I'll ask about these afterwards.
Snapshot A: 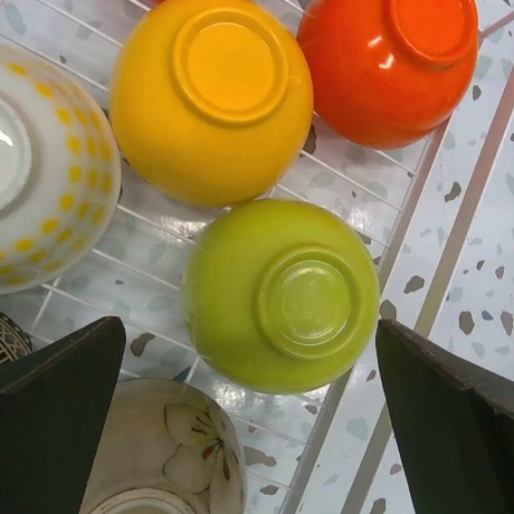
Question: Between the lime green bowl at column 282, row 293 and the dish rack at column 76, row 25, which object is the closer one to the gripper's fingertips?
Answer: the lime green bowl

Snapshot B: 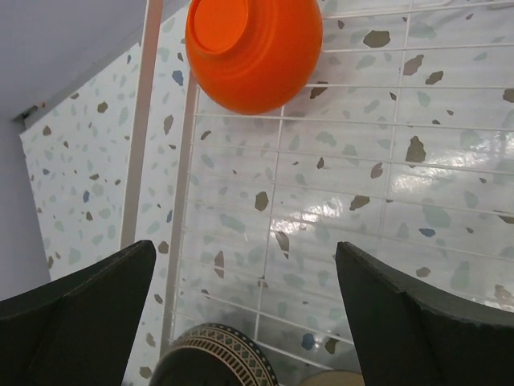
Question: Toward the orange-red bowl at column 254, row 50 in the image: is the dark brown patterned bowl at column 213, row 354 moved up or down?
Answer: up

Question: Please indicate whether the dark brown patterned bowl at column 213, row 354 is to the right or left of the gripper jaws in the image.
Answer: left

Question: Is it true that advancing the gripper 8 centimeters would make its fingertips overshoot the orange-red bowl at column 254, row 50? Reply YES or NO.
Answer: NO

